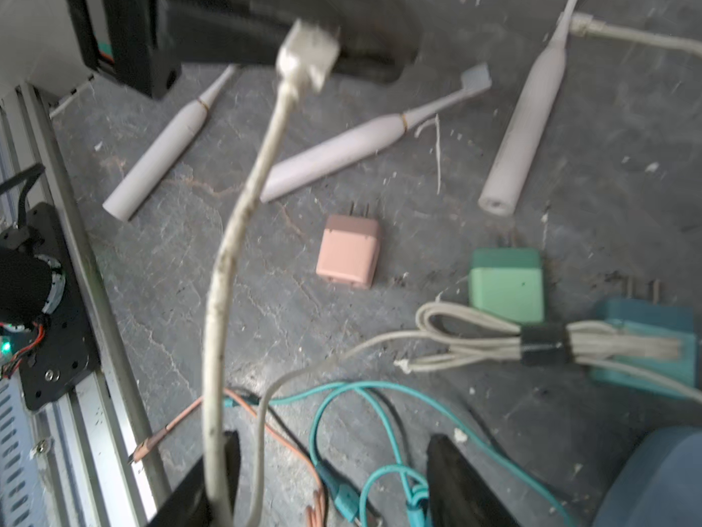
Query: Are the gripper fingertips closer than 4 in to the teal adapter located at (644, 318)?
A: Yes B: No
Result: B: No
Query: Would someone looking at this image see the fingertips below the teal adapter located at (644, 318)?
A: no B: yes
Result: B: yes
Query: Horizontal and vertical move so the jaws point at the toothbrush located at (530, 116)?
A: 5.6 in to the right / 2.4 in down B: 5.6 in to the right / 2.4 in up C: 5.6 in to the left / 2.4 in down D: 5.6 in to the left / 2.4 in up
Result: B: 5.6 in to the right / 2.4 in up
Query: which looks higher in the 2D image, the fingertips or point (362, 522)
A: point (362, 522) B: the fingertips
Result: B: the fingertips
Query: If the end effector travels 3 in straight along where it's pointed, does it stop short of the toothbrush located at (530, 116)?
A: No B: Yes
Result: B: Yes
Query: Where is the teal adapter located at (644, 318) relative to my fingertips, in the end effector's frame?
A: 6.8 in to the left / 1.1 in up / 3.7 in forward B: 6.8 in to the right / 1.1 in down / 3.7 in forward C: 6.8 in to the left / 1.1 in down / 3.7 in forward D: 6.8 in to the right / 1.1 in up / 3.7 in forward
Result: B: 6.8 in to the right / 1.1 in down / 3.7 in forward
